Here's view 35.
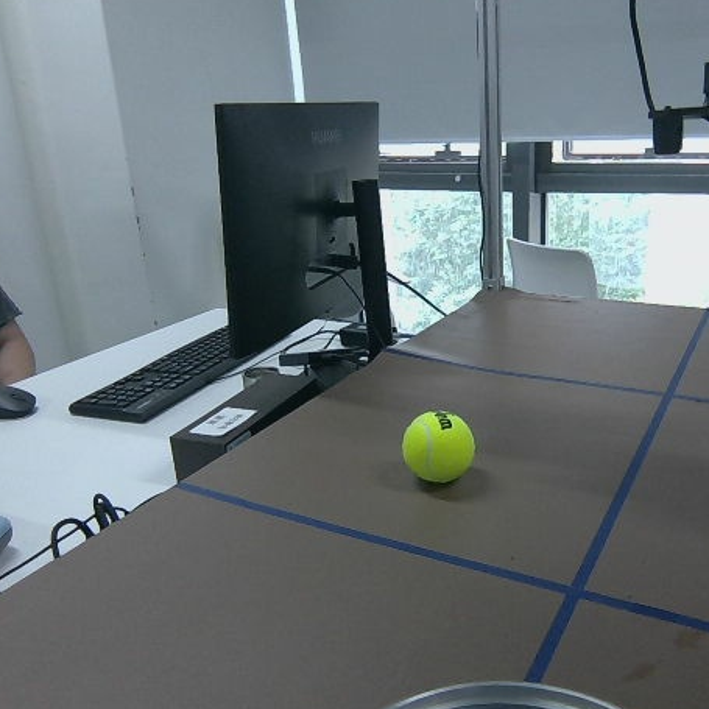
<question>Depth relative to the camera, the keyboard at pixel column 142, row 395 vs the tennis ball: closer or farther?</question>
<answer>farther</answer>
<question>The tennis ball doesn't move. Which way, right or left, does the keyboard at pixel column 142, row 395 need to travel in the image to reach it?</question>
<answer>right</answer>
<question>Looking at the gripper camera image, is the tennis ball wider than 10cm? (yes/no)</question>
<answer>no</answer>
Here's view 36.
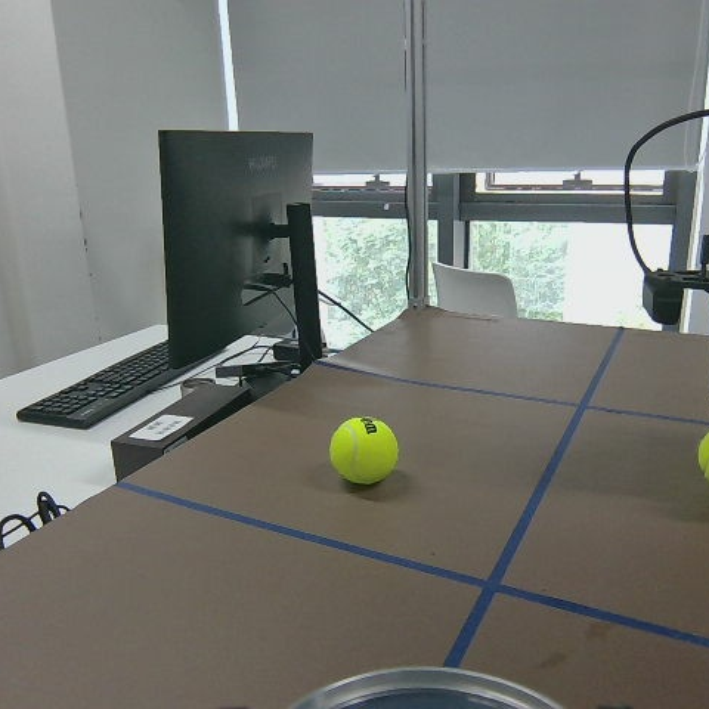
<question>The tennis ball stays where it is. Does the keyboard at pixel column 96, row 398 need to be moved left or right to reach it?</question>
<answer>right</answer>
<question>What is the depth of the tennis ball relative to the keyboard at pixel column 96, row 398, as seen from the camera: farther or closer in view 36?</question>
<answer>closer</answer>
